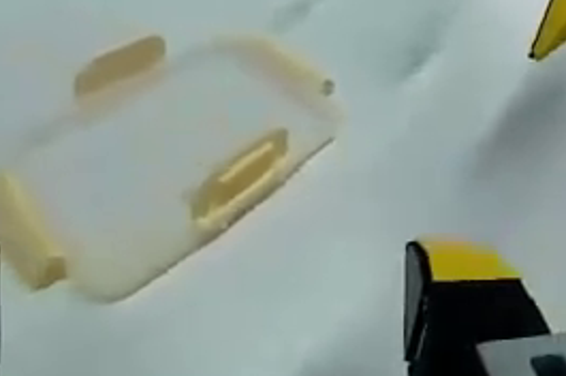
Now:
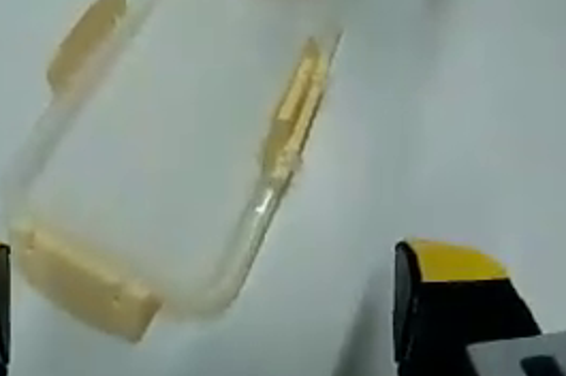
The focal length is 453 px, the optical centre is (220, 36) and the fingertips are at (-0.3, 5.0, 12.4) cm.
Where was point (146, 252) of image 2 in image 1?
[76, 232]
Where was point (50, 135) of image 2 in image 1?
[56, 127]
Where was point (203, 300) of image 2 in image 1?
[99, 286]
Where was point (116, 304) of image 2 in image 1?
[34, 254]
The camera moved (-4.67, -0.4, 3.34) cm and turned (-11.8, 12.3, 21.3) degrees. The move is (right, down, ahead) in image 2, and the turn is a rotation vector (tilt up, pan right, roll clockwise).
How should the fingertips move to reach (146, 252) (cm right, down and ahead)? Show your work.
Same point in image 1: (76, 232)
Lens distortion: noticeable, but triangulation still works here
With the camera's turn undone = (76, 232) rotated by (11.8, -12.3, -21.3) degrees = (45, 196)
Disparity in x = 45 - 146 = -101 px
Pixels from centre = 45 - 220 = -175 px
Depth = (focal length × move right - pixels from centre × move ahead) / disparity = (453 × (-4.67) - (-175) × 3.34) / (-101) = (-2115.51 - (-584.5)) / (-101) = -1531.01 / (-101) = 15.2 cm
Right of the camera ≈ -2.7 cm
Down from the camera ≈ 8.0 cm
From the fingertips = (right, down, depth) - fingertips = (-2.7, 8.0, 15.2) - (-0.3, 5.0, 12.4) = (-2.4, 3.0, 2.8) cm
Between the fingers? no
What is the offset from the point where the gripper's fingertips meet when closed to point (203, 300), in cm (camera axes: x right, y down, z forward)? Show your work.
Same point in image 1: (99, 286)
Lens distortion: noticeable, but triangulation still works here
With the camera's turn undone = (99, 286) rotated by (11.8, -12.3, -21.3) degrees = (89, 229)
Disparity in x = 89 - 203 = -114 px
Pixels from centre = 89 - 220 = -131 px
Depth = (focal length × move right - pixels from centre × move ahead) / disparity = (453 × (-4.67) - (-131) × 3.34) / (-114) = (-2115.51 - (-437.54)) / (-114) = -1677.97 / (-114) = 14.7 cm
Right of the camera ≈ -0.6 cm
Down from the camera ≈ 9.7 cm
From the fingertips = (right, down, depth) - fingertips = (-0.6, 9.7, 14.7) - (-0.3, 5.0, 12.4) = (-0.3, 4.7, 2.3) cm
Between the fingers? no
